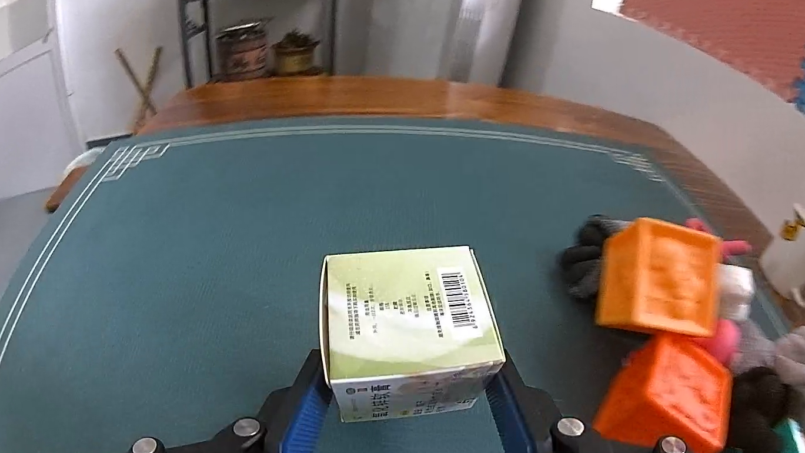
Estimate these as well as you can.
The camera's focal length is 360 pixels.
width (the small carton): 0.050 m
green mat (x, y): (169, 296)
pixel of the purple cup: no purple cup in this image
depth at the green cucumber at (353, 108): not found
